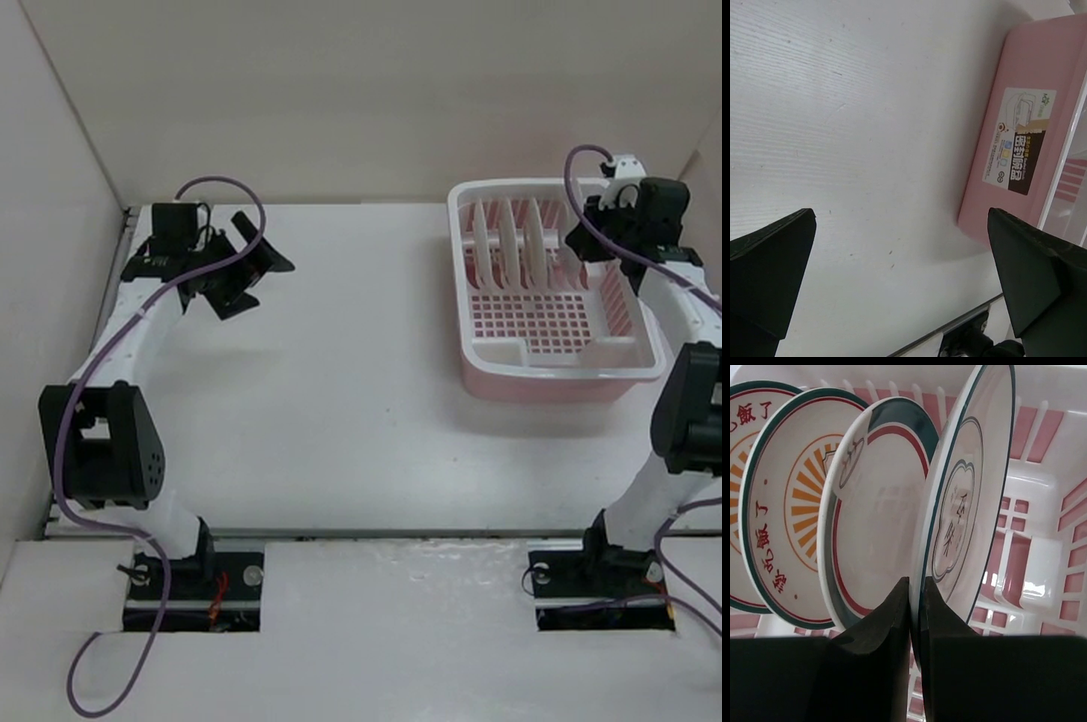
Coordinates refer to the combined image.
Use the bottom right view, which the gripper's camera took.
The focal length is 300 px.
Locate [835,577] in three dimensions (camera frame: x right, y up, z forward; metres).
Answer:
(-0.041, -0.019, 0.167)

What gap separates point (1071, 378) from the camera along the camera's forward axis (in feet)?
0.605

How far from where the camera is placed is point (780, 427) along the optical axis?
172 mm

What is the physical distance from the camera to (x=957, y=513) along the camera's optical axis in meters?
0.170

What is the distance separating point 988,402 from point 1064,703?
161mm

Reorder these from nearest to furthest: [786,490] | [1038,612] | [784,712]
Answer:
1. [784,712]
2. [786,490]
3. [1038,612]

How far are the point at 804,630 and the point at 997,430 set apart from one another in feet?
0.877

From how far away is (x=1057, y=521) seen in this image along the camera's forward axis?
27.2 centimetres

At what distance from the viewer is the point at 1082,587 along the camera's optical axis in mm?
188

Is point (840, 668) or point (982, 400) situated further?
point (982, 400)

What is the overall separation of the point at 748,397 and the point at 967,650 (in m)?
0.234

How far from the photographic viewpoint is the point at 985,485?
0.647 feet

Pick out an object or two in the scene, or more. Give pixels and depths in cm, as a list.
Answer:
- green-banded plate (875, 499): 20.7 cm
- grey-flower plate (968, 492): 17.8 cm

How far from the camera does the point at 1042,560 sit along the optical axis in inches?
9.49

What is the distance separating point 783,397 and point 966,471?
15.6 centimetres

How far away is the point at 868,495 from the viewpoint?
198mm

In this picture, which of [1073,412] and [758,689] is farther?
[1073,412]

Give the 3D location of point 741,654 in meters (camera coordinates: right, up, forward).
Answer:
(-0.019, -0.012, 0.034)
